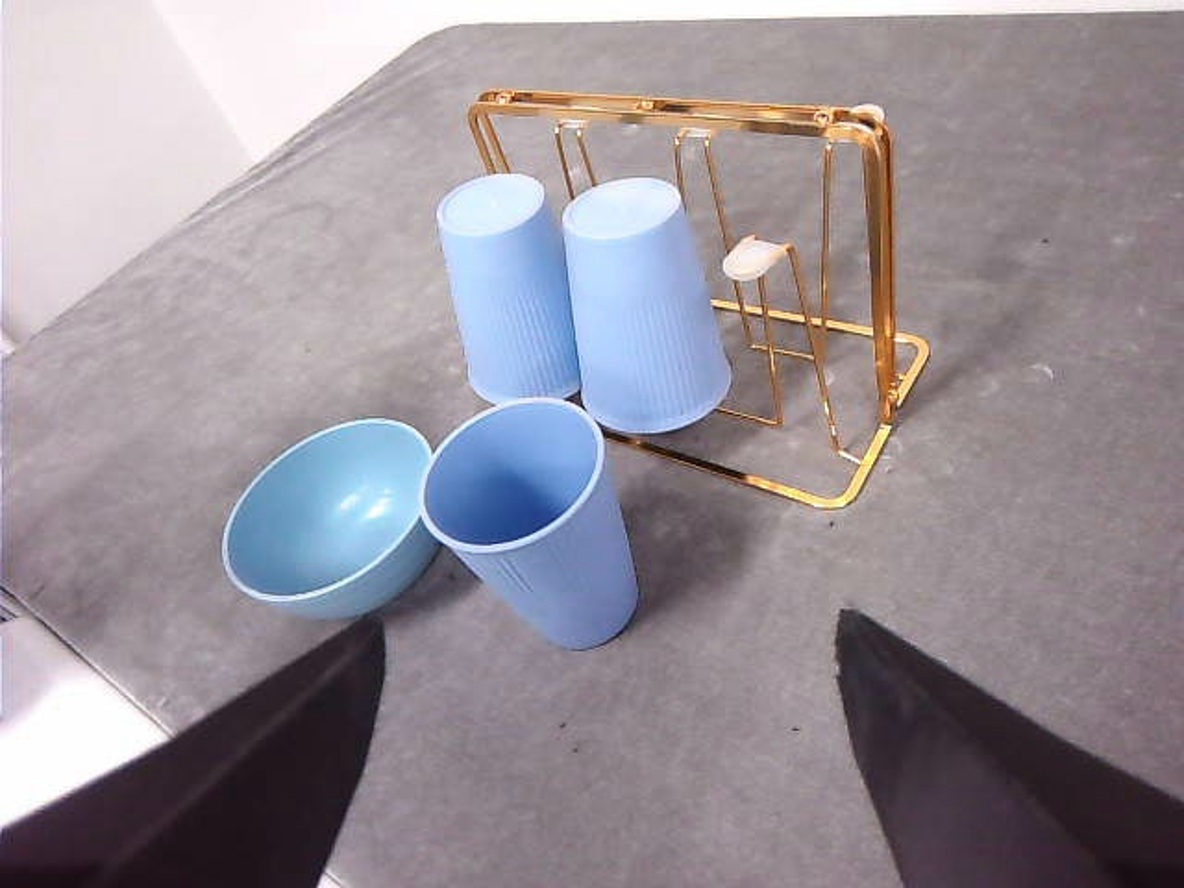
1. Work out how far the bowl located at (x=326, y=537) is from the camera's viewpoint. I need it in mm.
The depth is 489 mm.
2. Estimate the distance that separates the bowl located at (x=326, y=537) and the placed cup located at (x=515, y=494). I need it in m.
Around 0.151 m.
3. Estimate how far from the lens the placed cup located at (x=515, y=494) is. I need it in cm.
Roughly 40.1 cm from the viewpoint.
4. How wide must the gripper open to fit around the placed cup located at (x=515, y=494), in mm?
I'd put it at 73 mm.
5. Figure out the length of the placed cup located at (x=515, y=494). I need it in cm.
Probably 11.6 cm.
